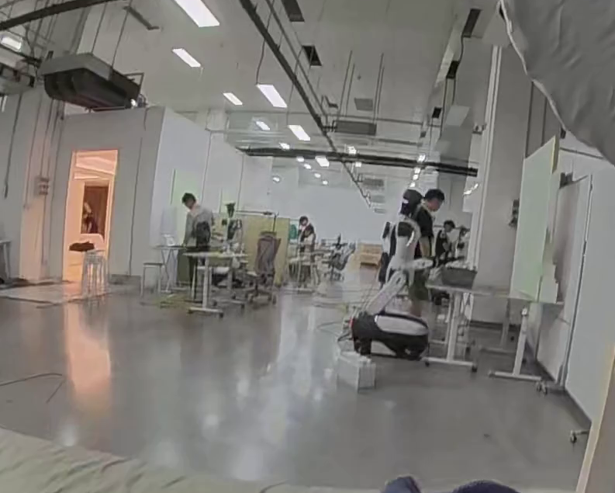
> How far is the surface at (561, 92) located from the surface at (302, 223)?
(A) 10.6 feet
(B) 2.8 feet
(C) 20.5 feet
(D) 5.4 feet
C
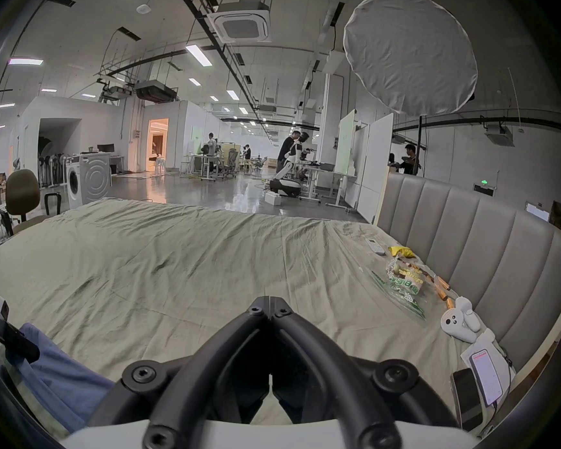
> How far is the surface at (200, 192) located from the surface at (200, 129)?
(A) 15.2 feet
(B) 27.7 feet
(C) 8.4 feet
A
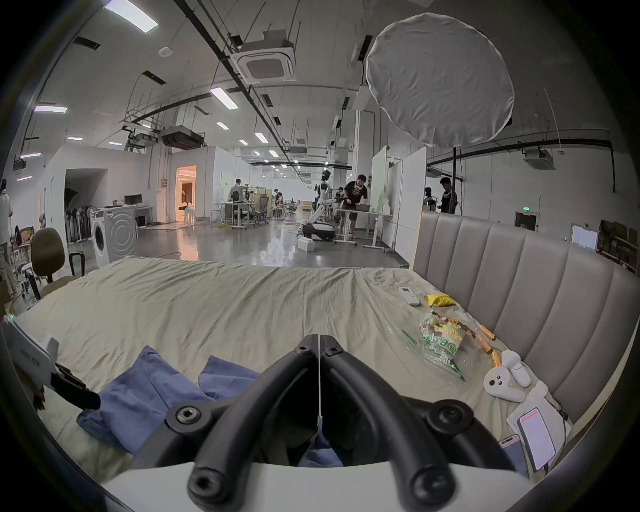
> How far is the surface at (337, 138) located from the surface at (213, 289)?
(A) 24.9 feet
(B) 17.2 feet
(C) 11.9 feet
A
